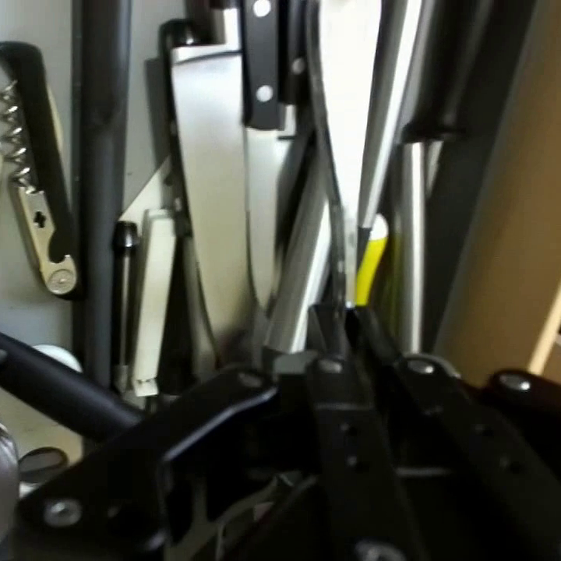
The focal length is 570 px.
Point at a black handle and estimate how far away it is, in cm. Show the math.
Position in the image: (40, 380)
Opposite edges: (36, 409), (63, 365)
Apparent size = √((63 − 36)² + (409 − 365)²) = 52 px
Physical size ≈ 2.8 cm
Depth = focal length × physical size / apparent size = 570 × 2.8 / 52 = 30.7 cm
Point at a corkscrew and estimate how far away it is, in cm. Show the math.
Position in the image: (33, 157)
Opposite edges: (13, 41), (57, 295)
Apparent size = √((57 − 13)² + (295 − 41)²) = 258 px
Physical size ≈ 12.0 cm
Depth = focal length × physical size / apparent size = 570 × 12.0 / 258 = 26.5 cm
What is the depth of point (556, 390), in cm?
11.7
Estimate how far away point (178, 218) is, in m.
0.301
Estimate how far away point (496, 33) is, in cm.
31.6
